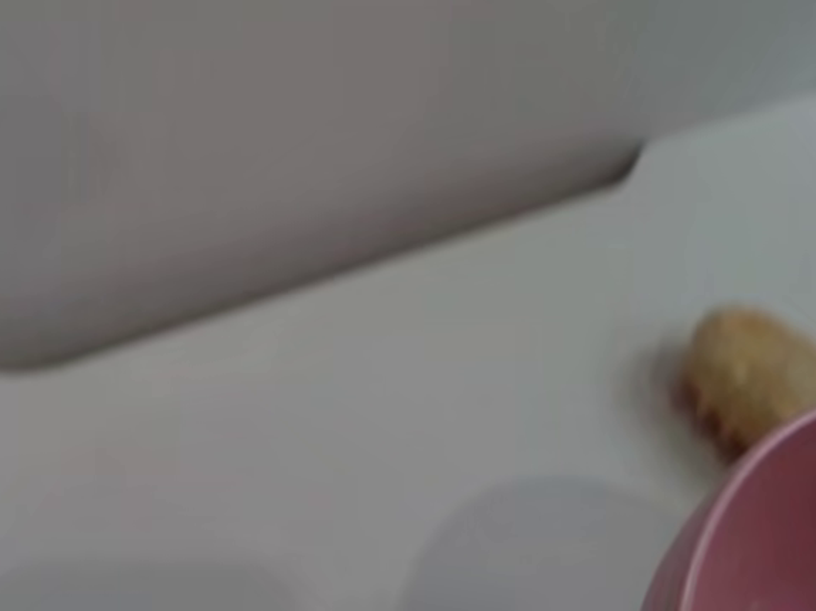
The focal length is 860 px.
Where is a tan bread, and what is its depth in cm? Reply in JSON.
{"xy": [748, 373], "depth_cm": 35.0}
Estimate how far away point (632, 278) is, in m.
0.429
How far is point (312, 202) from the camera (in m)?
0.379
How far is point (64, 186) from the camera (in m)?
0.304
